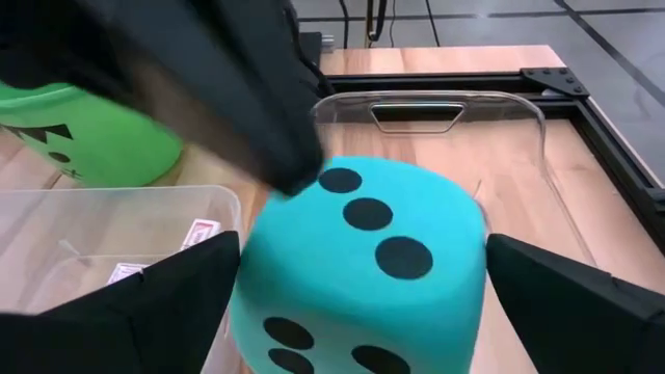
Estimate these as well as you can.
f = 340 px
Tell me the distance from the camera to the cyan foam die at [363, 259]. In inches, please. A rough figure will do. Roughly 4 in.
